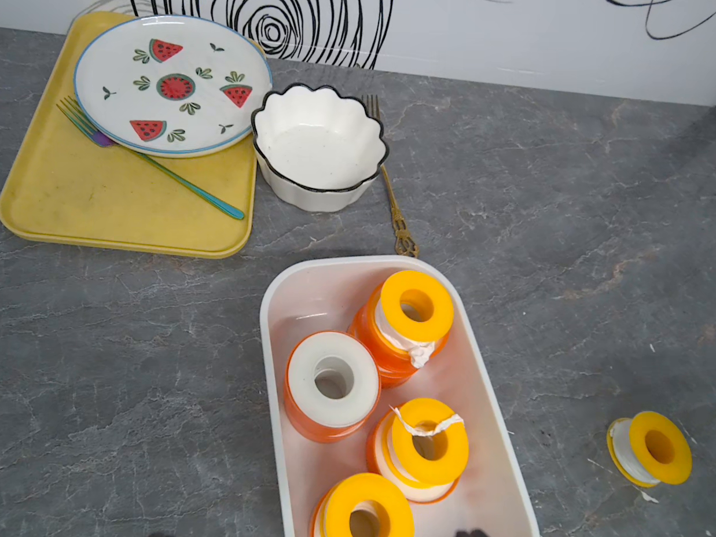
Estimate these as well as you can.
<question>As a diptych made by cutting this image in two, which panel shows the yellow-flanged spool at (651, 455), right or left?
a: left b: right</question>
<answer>b</answer>
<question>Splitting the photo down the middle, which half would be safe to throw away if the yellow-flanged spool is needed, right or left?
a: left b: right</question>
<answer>a</answer>
